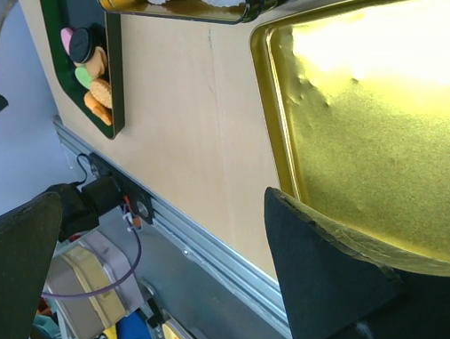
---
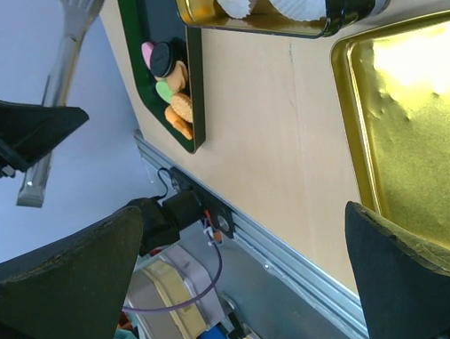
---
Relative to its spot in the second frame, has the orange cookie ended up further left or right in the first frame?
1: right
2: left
2: left
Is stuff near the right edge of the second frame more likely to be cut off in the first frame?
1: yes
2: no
2: no
